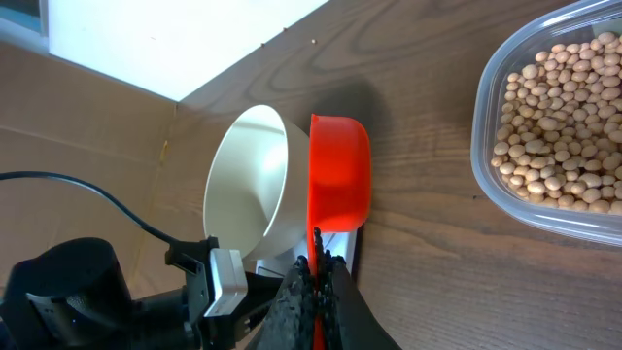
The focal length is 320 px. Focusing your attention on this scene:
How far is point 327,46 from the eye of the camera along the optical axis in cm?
45.3

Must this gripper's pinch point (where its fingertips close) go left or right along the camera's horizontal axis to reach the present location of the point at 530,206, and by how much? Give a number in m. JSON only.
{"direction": "right", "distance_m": 0.111}

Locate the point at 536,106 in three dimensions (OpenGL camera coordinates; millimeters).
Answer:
(129, 38, -176)

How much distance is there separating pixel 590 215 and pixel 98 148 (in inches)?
41.84

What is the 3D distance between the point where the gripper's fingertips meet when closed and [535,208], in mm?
128

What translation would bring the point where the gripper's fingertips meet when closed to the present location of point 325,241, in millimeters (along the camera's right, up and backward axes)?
(18, -34, -225)

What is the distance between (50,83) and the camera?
837mm

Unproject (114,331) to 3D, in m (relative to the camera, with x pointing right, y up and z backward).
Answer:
(-0.154, -0.125, -0.248)

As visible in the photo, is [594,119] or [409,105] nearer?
[594,119]

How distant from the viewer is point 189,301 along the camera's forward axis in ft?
0.86

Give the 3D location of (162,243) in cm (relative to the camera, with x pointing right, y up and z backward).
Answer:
(-37.3, -18.1, -80.7)

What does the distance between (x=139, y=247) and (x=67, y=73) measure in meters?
0.53

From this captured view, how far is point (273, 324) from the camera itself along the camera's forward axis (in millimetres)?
65

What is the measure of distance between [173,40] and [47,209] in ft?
1.89

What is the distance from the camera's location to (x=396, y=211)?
296 mm

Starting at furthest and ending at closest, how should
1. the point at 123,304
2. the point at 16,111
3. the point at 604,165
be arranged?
the point at 16,111, the point at 123,304, the point at 604,165

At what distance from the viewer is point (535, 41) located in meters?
0.17

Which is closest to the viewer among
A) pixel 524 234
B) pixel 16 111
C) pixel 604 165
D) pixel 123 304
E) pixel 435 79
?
pixel 604 165

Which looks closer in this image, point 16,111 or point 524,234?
point 524,234

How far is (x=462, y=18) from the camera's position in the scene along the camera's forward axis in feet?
0.96

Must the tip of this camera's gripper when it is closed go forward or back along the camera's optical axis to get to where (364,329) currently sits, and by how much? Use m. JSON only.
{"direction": "back", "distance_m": 0.034}

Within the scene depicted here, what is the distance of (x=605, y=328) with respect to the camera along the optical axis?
0.17 meters

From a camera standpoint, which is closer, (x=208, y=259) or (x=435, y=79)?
(x=208, y=259)

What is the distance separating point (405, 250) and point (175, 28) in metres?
0.61

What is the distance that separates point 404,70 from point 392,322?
0.25 metres

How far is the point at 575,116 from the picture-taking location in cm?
16.5

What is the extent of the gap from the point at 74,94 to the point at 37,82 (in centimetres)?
8.1
